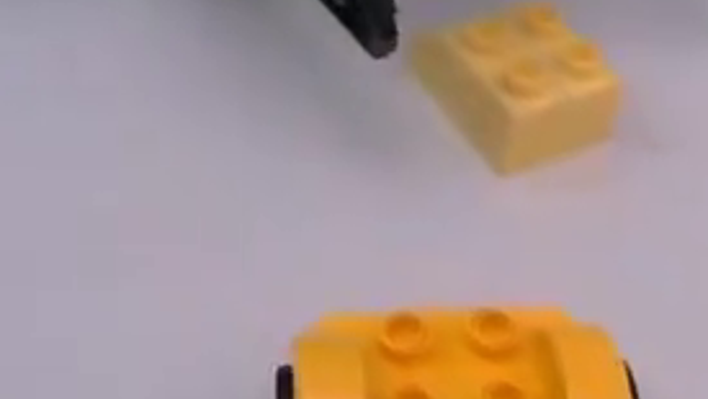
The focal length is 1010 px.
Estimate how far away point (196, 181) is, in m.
0.228
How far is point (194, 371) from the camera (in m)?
0.196
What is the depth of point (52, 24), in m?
0.258
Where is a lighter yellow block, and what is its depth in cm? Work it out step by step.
Pixel: (521, 83)
Endpoints: (447, 110), (603, 58)
Span in the image = sqrt((603 - 447)^2 + (110 - 58)^2) = 164 px
Physical span ≈ 4.0 cm
Depth = focal length * physical span / span in the image = 1010 * 4.0 / 164 = 24.6 cm
